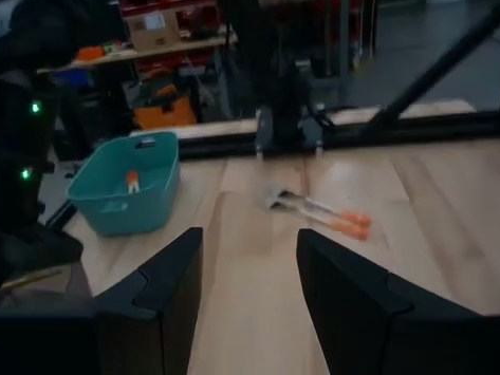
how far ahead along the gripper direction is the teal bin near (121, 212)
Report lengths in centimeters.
33.7 centimeters
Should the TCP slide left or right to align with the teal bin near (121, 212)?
left
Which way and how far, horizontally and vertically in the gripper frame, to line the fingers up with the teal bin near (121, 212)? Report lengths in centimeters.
15.6 centimeters left; 13.9 centimeters down
